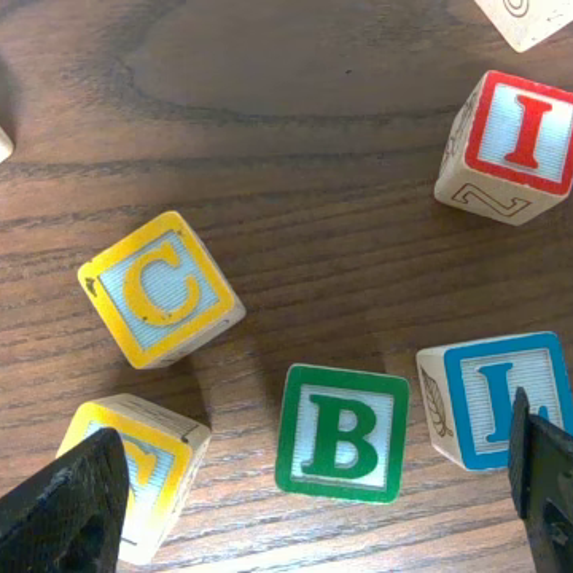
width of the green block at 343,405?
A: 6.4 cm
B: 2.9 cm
B: 2.9 cm
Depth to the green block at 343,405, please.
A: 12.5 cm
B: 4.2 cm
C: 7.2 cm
A: 12.5 cm
